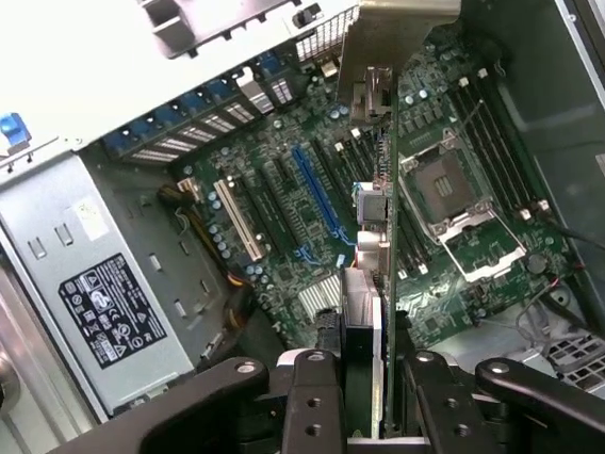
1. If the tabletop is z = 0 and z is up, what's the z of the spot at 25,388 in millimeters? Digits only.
0
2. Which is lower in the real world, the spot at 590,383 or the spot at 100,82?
spot at 100,82
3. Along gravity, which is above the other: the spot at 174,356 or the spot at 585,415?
spot at 585,415
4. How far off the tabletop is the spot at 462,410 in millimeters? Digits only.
359
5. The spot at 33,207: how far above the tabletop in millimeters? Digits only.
164
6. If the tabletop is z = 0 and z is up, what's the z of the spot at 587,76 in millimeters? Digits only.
163
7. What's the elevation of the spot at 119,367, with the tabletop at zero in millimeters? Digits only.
164
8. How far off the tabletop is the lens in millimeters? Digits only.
441
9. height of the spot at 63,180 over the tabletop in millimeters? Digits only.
164
